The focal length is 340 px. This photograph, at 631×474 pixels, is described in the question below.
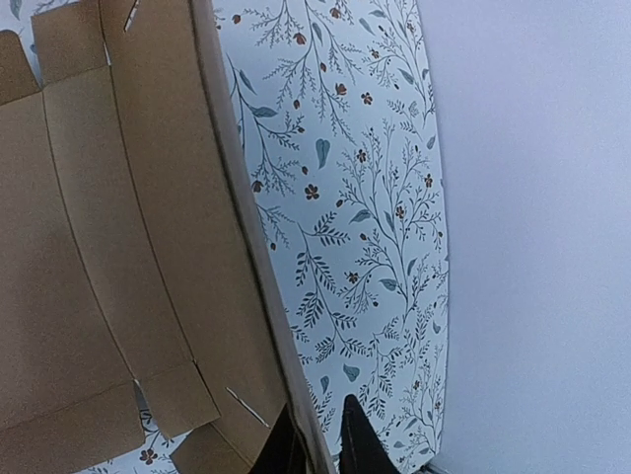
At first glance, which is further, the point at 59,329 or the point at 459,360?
the point at 459,360

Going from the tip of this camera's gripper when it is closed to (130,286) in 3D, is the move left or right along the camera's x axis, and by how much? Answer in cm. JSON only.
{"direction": "left", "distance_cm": 15.0}

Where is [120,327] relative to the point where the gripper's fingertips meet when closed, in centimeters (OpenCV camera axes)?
(-16.1, 2.2, 14.2)

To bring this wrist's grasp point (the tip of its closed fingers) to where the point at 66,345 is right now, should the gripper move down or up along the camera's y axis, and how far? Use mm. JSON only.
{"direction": "down", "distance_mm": 37}

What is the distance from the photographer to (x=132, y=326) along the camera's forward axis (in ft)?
0.79

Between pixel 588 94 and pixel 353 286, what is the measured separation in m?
0.36

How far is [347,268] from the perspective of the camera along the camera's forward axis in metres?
0.37

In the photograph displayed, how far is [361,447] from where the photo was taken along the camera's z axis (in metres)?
0.07

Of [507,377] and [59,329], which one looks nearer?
[59,329]

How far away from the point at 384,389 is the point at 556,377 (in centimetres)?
24.0

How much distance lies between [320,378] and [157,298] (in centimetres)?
20.4

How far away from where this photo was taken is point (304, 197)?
337 mm

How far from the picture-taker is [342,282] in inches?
14.47

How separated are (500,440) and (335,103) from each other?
1.801ft

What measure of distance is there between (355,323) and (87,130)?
0.33 meters

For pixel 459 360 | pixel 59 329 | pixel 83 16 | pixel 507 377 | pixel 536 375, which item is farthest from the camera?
pixel 459 360

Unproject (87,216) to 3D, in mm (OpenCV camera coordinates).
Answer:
(-174, -14, 214)

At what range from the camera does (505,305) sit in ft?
1.33

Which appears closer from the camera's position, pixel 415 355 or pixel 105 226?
pixel 105 226

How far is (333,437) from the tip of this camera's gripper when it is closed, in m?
0.34

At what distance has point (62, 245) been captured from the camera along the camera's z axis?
0.20 meters

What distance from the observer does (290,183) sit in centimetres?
32.8

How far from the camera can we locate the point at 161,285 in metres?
0.25

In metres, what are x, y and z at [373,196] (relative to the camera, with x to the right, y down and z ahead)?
(0.066, -0.046, 0.389)

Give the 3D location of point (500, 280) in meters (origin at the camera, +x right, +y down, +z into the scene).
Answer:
(0.250, 0.063, 0.411)

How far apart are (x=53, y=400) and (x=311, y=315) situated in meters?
0.27

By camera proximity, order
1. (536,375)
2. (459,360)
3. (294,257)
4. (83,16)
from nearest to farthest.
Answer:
1. (83,16)
2. (294,257)
3. (536,375)
4. (459,360)
